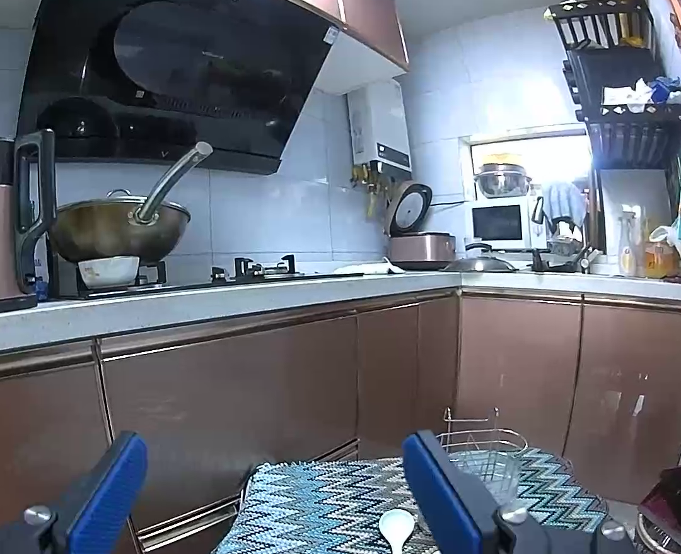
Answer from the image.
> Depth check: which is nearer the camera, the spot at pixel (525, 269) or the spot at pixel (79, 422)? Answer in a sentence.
Looking at the spot at pixel (525, 269) and the spot at pixel (79, 422), the camera sits closer to the spot at pixel (79, 422).
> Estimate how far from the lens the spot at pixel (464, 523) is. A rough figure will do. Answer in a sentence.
The camera is separated from the spot at pixel (464, 523) by 8 centimetres.
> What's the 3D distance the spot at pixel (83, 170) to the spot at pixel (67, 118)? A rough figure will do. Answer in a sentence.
Measured point to point, the spot at pixel (83, 170) and the spot at pixel (67, 118) are 19 centimetres apart.
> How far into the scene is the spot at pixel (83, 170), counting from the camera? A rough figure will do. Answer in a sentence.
The spot at pixel (83, 170) sits 89 centimetres from the camera.
